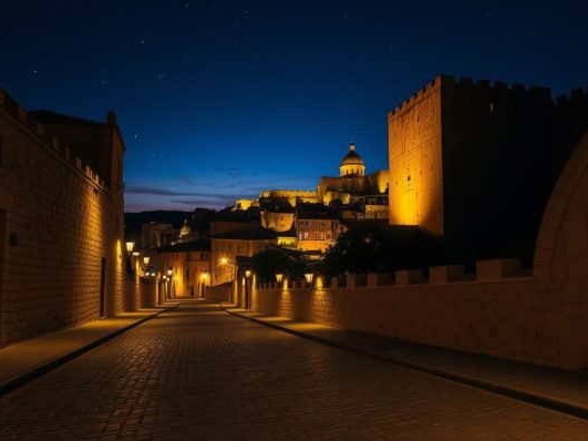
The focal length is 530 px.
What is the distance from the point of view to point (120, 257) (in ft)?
105

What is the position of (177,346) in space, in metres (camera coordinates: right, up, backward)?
(-3.08, -3.34, -14.33)

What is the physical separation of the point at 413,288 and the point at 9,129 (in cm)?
1042

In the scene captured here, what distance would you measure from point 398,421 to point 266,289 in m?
30.2

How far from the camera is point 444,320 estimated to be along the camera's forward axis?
1193 centimetres

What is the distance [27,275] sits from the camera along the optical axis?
14.5m

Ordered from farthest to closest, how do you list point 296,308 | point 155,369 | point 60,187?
point 296,308, point 60,187, point 155,369

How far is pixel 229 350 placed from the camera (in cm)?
1310

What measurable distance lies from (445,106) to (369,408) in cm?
4729

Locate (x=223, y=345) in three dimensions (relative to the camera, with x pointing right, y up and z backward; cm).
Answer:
(-190, -336, -1449)

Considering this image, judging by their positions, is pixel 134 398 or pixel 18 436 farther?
pixel 134 398

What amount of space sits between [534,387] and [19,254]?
40.3 feet

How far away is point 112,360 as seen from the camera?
11512 millimetres

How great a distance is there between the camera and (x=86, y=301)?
73.0ft

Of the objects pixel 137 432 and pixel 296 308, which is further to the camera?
pixel 296 308

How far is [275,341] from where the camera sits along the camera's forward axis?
15334mm

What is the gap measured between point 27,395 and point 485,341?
26.1 feet

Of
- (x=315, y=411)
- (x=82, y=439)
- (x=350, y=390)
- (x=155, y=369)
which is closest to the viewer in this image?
(x=82, y=439)

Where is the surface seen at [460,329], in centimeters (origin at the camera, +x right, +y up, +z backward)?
(356, -234, -1129)

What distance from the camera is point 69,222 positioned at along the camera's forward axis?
1874 centimetres

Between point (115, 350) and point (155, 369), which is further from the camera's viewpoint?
point (115, 350)

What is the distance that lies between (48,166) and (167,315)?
18.7 metres

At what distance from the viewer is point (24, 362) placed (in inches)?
395
